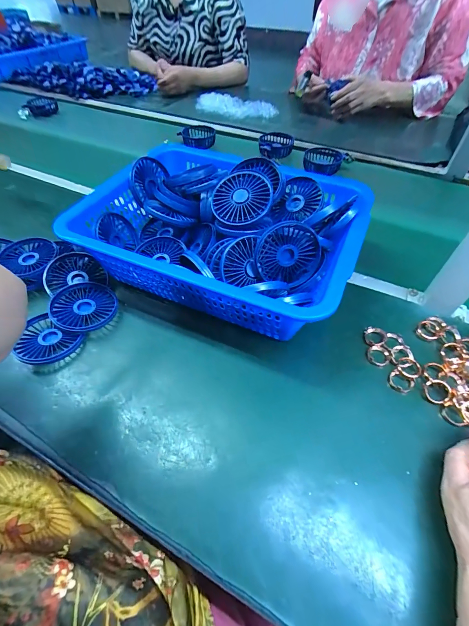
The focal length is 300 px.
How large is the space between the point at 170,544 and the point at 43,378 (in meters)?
0.25

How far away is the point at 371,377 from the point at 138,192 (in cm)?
44.1

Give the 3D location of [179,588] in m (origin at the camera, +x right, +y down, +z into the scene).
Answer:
(-0.058, 0.289, 0.313)

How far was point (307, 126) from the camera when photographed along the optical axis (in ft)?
2.98

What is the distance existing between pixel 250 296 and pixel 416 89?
41.25 inches

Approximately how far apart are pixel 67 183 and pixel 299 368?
2.025 feet

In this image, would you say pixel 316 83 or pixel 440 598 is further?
pixel 316 83

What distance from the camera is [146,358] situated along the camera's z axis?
40.1 cm

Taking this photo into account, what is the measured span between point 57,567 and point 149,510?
12.0cm

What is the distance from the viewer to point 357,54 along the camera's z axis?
1051 millimetres

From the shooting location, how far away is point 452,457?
298mm

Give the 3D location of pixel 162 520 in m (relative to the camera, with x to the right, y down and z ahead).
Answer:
(-0.070, 0.202, 0.291)

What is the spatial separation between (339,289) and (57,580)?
1.068 feet

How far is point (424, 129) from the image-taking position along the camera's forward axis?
3.245 feet

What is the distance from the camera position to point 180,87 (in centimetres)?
103.7

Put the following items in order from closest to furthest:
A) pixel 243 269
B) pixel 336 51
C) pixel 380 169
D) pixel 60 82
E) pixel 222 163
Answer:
pixel 243 269, pixel 222 163, pixel 380 169, pixel 60 82, pixel 336 51

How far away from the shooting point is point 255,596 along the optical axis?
0.26m

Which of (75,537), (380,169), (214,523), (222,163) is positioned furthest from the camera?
(380,169)

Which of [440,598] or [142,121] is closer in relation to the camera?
[440,598]

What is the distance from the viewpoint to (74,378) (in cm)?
38.4

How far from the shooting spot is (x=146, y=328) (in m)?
0.43

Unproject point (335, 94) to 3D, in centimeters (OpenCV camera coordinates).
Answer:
(31.6, -68.0, 92.9)

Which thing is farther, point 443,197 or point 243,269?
point 443,197
